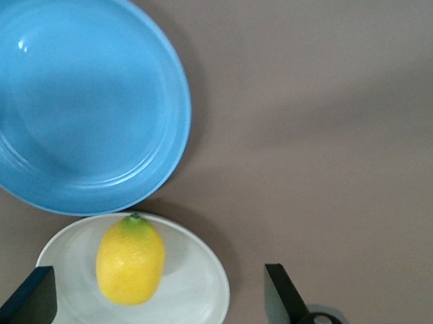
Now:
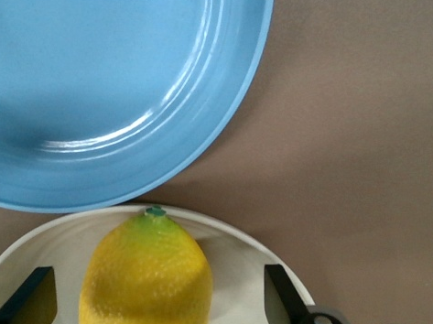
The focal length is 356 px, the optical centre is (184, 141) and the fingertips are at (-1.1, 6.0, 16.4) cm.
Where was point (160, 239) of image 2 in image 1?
[137, 230]
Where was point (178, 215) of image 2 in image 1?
[149, 218]
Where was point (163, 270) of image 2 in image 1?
[139, 246]
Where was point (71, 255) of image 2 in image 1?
[90, 238]
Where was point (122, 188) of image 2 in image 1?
[119, 202]
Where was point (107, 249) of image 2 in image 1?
[111, 235]
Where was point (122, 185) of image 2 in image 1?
[119, 201]
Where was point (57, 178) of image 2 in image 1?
[82, 196]
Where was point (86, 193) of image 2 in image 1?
[99, 205]
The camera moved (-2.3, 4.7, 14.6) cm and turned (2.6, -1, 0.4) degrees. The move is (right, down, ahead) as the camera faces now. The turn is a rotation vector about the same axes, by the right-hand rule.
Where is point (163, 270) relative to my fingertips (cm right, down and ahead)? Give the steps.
In image 1: (139, 246)
Lens distortion: small
Without the rotation = (139, 246) rotated by (-2.6, 1, -0.4) degrees = (145, 264)
Shift in x = 145 − 163 = -18 px
Pixels from centre = 145 − 184 = -39 px
Depth = (focal length × move right − pixels from centre × move ahead) / shift = (356 × (-2.3) − (-39) × 14.6) / (-18) = (-818.8 − (-569.4)) / (-18) = -249.4 / (-18) = 13.9 cm
Right of the camera = (x − centre x) × depth / focal length = (163 − 184) × 13.9 / 356 = -0.8 cm
Down from the camera = (y − centre y) × depth / focal length = (270 − 141) × 13.9 / 356 = 5.0 cm
Offset = (right, down, depth) − fingertips = (-0.8, 5.0, 13.9) − (-1.1, 6.0, 16.4) = (0.3, -1.0, -2.5) cm
Between the fingers? maybe
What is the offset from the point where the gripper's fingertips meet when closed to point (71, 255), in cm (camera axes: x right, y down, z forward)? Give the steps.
In image 1: (90, 238)
Lens distortion: small
Without the rotation = (90, 238) rotated by (-2.6, 1, -0.4) degrees = (96, 256)
Shift in x = 96 − 71 = 25 px
Pixels from centre = 96 − 184 = -88 px
Depth = (focal length × move right − pixels from centre × move ahead) / shift = (356 × (-2.3) − (-88) × 14.6) / 25 = (-818.8 − (-1284.8)) / 25 = 466 / 25 = 18.6 cm
Right of the camera = (x − centre x) × depth / focal length = (71 − 184) × 18.6 / 356 = -5.9 cm
Down from the camera = (y − centre y) × depth / focal length = (255 − 141) × 18.6 / 356 = 6.0 cm
Offset = (right, down, depth) − fingertips = (-5.9, 6.0, 18.6) − (-1.1, 6.0, 16.4) = (-4.8, 0.0, 2.2) cm
Between the fingers? no
